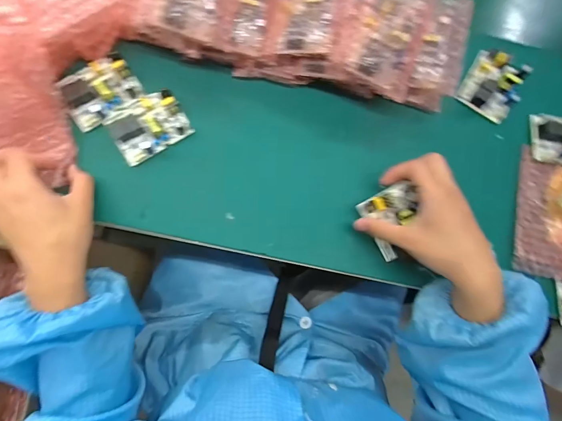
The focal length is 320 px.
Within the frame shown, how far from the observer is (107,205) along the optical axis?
1.168 feet

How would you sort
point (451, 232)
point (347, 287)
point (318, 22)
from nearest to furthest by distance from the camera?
point (451, 232) → point (318, 22) → point (347, 287)

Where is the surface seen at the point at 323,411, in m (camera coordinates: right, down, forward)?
(0.045, 0.216, 0.335)

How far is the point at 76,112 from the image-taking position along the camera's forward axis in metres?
0.366

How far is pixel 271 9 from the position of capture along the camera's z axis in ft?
1.227

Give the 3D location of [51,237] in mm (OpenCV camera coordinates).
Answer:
(-213, 26, 292)

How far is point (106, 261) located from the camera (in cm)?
50.5

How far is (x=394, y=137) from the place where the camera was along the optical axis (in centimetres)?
42.1

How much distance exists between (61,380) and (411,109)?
1.622 feet

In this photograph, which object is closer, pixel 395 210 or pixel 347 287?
pixel 395 210

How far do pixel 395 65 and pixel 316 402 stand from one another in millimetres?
384

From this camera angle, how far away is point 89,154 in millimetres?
362

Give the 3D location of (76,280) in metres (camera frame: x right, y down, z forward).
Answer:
(-0.201, 0.070, 0.309)

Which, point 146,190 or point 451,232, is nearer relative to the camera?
point 451,232

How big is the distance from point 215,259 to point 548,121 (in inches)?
20.44

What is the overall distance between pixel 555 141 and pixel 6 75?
644 millimetres

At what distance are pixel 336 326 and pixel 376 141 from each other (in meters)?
0.317

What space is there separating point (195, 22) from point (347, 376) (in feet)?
1.640

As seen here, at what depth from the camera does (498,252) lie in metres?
0.401

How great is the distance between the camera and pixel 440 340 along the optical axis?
12.04 inches

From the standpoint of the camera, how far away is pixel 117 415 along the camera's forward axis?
12.69 inches

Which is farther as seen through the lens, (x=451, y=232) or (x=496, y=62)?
(x=496, y=62)

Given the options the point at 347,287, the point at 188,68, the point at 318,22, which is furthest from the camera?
the point at 347,287
